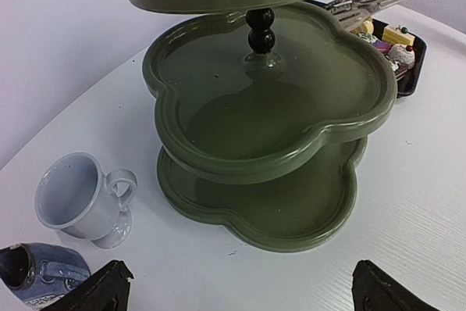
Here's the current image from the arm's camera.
Relative to the cup, is steering to the right a move toward or away from it?
A) toward
B) away from
Answer: B
From the middle of the image, which direction, left or right, should a sideways sweep go so that it reaches the border having never met the cup?
A) right
B) left
Answer: A
